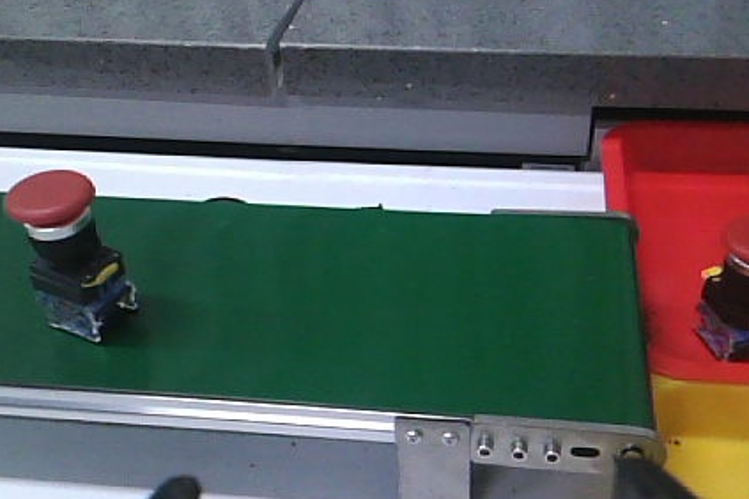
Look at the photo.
Operator: Is the red button near (46, 200) more than 2 centimeters in width? Answer yes or no.
Robot: yes
Operator: Along the viewing direction, how far away is the red button near (46, 200)? (Unit: cm)
Robot: 38.2
